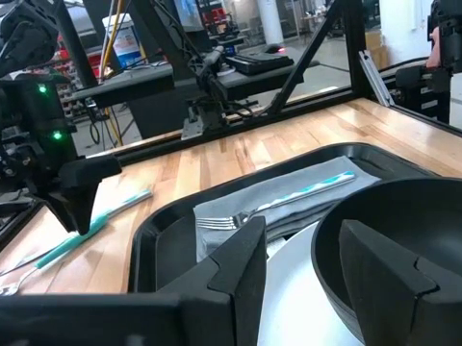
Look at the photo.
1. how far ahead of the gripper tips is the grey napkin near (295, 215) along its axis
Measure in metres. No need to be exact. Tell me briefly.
0.23 metres in the pointing direction.
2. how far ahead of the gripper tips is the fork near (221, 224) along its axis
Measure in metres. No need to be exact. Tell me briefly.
0.24 metres in the pointing direction.
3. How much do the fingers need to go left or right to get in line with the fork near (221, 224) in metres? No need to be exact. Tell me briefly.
Something like 0.08 metres to the left.
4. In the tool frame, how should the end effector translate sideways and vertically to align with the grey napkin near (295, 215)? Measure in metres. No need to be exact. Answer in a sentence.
Shift 0.01 metres to the right and 0.11 metres down.
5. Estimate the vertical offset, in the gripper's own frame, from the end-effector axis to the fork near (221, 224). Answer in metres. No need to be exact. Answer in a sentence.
For the arm to point straight at the fork near (221, 224), its up/down shift in the tool frame is 0.13 metres down.
